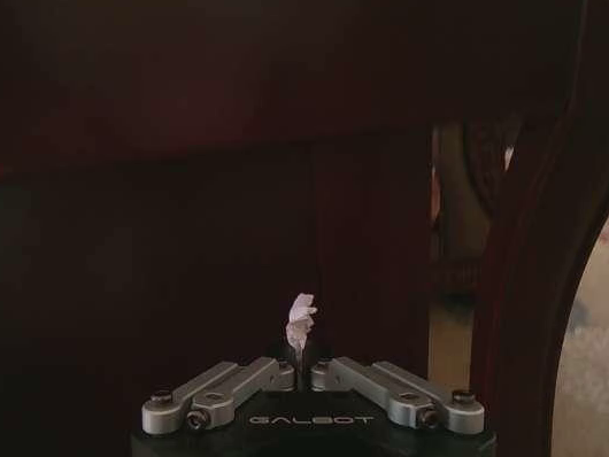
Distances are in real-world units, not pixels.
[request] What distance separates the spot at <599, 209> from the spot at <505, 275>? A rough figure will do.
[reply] Approx. 8 centimetres
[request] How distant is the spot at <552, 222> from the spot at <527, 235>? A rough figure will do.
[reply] Approx. 2 centimetres
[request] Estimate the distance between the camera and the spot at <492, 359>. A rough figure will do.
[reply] Approx. 40 centimetres
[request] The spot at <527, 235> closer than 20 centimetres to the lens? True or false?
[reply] False
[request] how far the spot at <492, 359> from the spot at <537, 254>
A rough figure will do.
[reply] Approx. 11 centimetres
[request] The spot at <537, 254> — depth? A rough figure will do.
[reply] Approx. 36 centimetres
